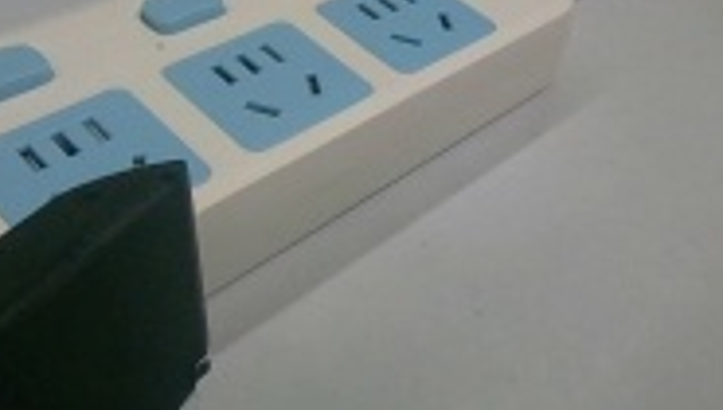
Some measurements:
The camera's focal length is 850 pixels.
Estimate how far from the lens the surface at (68,302) is. Give it in centimeters. Return JSON.
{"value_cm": 7.3}

Estimate how far from the lens the surface at (674,181) is. Give it in centimeters. Return JSON.
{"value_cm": 22.2}

Estimate how far from the lens the surface at (482,165) is. Give it in centimeters. Return JSON.
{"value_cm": 22.3}

Estimate how far from the lens the surface at (111,99) is. Give it in centimeters. Return JSON.
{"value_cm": 18.8}

